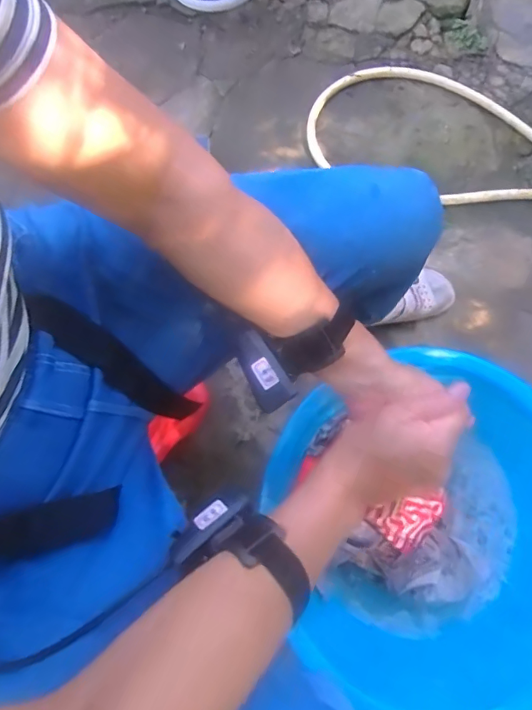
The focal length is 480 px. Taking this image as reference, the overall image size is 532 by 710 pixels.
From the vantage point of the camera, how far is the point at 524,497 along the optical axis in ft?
2.432

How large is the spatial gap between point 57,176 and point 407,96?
2.897 feet

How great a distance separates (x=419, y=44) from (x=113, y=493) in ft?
3.496

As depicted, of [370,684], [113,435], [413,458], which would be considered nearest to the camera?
[413,458]

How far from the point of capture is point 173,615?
328mm

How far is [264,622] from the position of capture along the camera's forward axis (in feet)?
1.049

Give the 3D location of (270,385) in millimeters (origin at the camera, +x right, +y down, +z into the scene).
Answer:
(5, 23, 404)

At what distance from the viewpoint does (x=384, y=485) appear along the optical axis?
37.5 cm

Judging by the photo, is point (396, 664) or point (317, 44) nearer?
point (396, 664)

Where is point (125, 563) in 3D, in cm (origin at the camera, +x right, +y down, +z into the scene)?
(-10.8, 16.1, 41.5)

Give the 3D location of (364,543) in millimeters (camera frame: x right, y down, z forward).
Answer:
(146, 267, 722)

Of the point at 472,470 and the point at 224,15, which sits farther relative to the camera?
the point at 224,15

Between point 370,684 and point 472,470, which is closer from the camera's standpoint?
point 370,684

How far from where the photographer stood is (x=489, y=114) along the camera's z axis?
921 millimetres

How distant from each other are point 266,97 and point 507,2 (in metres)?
0.600

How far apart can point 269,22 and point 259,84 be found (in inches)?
7.12

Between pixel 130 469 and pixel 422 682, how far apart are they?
0.482 metres

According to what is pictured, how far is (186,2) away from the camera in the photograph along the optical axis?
1.001 metres

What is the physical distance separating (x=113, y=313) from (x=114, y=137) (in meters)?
0.183

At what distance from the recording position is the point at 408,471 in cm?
37.0

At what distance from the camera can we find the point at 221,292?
38.5 cm

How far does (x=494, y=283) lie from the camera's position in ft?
2.886

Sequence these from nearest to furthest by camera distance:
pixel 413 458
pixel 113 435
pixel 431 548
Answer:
1. pixel 413 458
2. pixel 113 435
3. pixel 431 548
